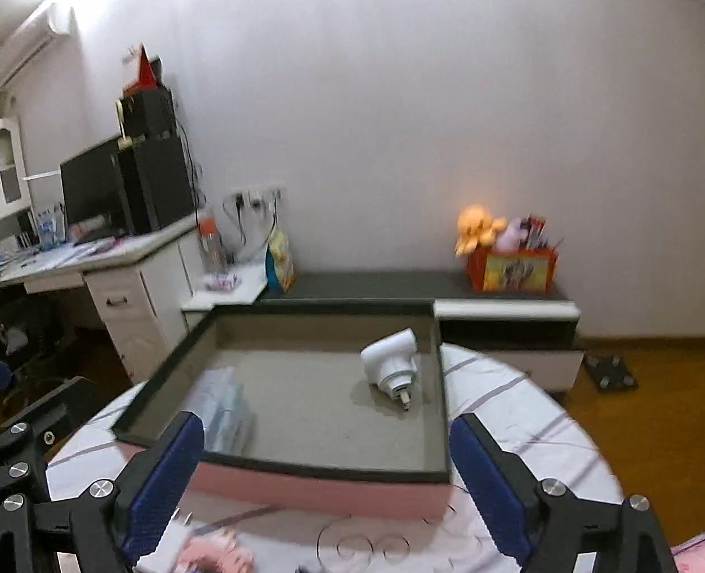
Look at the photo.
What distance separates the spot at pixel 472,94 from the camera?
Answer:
43.3 inches
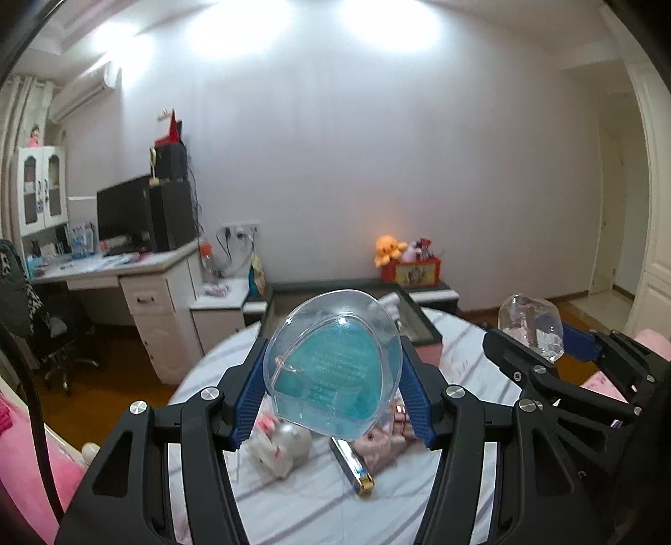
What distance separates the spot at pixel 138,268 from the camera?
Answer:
37.1 inches
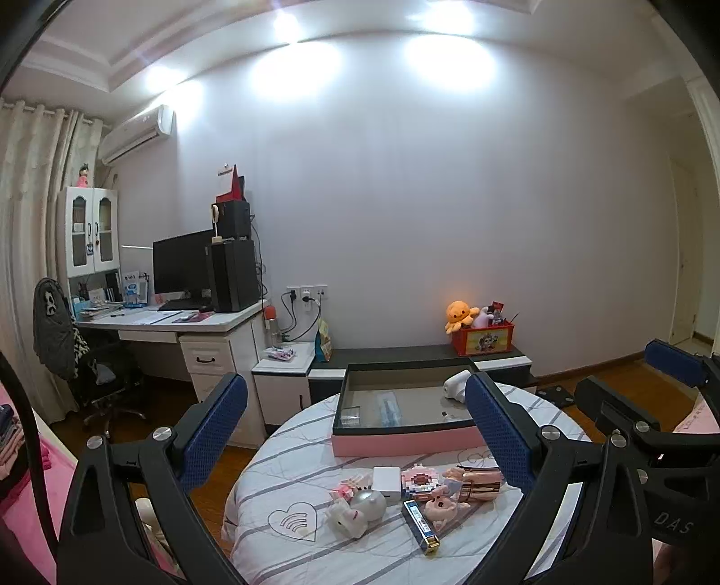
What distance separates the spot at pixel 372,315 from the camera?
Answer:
62.1 inches
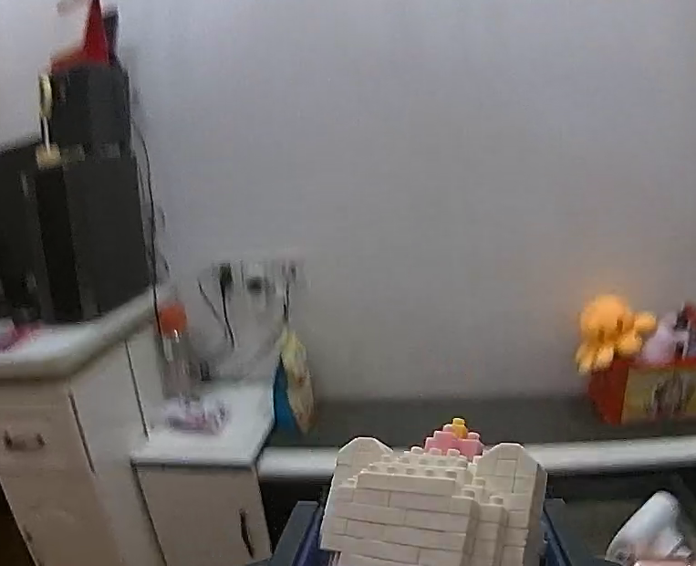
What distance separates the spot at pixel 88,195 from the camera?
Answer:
44.3 inches
